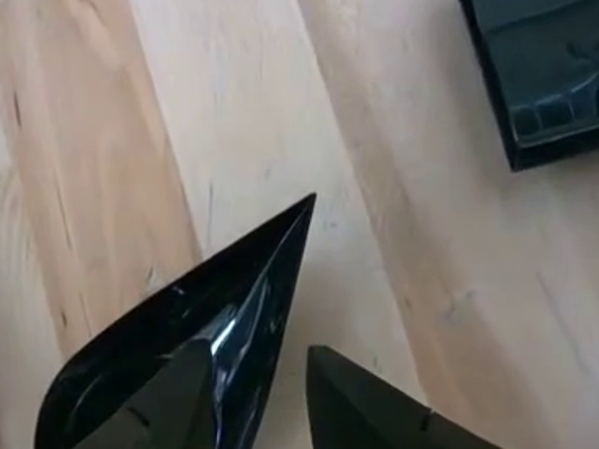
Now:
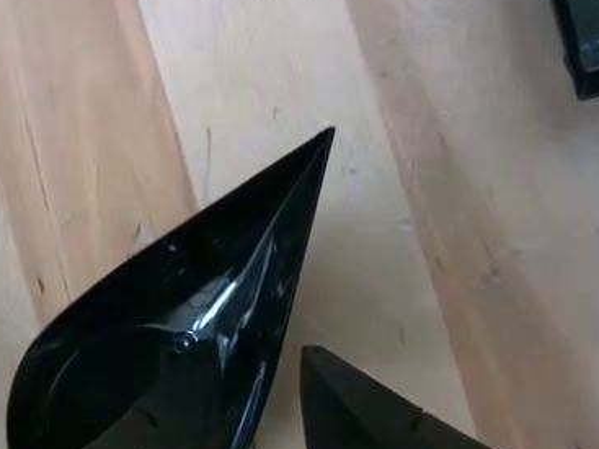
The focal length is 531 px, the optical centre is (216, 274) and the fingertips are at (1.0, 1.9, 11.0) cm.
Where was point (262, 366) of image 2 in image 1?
[256, 391]
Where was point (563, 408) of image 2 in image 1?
[515, 424]
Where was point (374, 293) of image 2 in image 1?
[352, 328]
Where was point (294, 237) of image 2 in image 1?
[284, 282]
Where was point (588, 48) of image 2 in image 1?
[520, 128]
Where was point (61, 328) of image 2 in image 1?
[83, 360]
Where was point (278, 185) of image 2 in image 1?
[269, 240]
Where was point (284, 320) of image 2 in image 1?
[276, 352]
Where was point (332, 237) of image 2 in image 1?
[316, 282]
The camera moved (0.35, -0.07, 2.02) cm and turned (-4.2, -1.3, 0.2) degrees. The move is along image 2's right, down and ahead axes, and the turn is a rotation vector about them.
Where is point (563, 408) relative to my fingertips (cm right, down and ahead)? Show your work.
Match in image 1: (515, 424)
Lens distortion: small
With the camera's turn undone = (515, 424) rotated by (4.2, 1.3, -0.2) degrees = (526, 383)
Shift in x = 526 - 563 = -37 px
Pixels from centre = 526 - 216 = 310 px
Depth = (focal length × move right - pixels from centre × move ahead) / shift = (531 × 0.35 - 310 × 2.02) / (-37) = (185.85 - 626.2) / (-37) = -440.35 / (-37) = 11.9 cm
Right of the camera ≈ 7.9 cm
Down from the camera ≈ 3.1 cm
Offset = (right, down, depth) - fingertips = (7.9, 3.1, 11.9) - (1.0, 1.9, 11.0) = (6.9, 1.2, 0.9) cm
Between the fingers? no
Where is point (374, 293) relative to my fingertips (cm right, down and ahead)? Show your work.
Match in image 1: (352, 328)
Lens distortion: small
With the camera's turn undone = (352, 328) rotated by (4.2, 1.3, -0.2) degrees = (364, 289)
Shift in x = 364 - 374 = -10 px
Pixels from centre = 364 - 216 = 148 px
Depth = (focal length × move right - pixels from centre × move ahead) / shift = (531 × 0.35 - 148 × 2.02) / (-10) = (185.85 - 298.96) / (-10) = -113.11 / (-10) = 11.3 cm
Right of the camera = (x - centre x) × depth / focal length = (374 - 216) × 11.3 / 531 = 3.4 cm
Down from the camera = (y - centre y) × depth / focal length = (293 - 274) × 11.3 / 531 = 0.4 cm
Offset = (right, down, depth) - fingertips = (3.4, 0.4, 11.3) - (1.0, 1.9, 11.0) = (2.4, -1.5, 0.3) cm
Between the fingers? maybe
